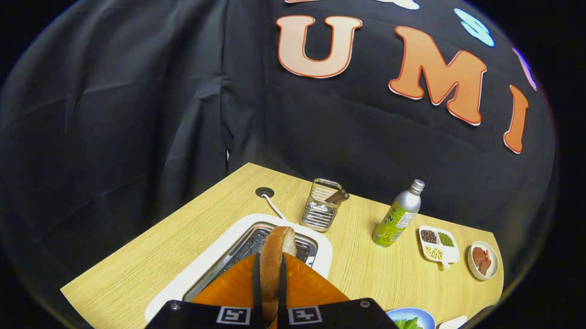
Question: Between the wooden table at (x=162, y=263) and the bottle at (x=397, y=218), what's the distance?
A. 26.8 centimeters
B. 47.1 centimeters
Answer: B. 47.1 centimeters

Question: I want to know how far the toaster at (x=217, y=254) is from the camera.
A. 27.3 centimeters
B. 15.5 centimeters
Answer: B. 15.5 centimeters

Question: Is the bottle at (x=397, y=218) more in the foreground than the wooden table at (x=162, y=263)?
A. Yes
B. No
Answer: B. No

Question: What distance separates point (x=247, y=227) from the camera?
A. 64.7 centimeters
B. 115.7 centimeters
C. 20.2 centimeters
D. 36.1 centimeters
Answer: C. 20.2 centimeters

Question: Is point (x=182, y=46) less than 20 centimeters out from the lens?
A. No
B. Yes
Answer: A. No

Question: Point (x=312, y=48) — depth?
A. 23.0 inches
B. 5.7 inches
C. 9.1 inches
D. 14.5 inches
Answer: A. 23.0 inches

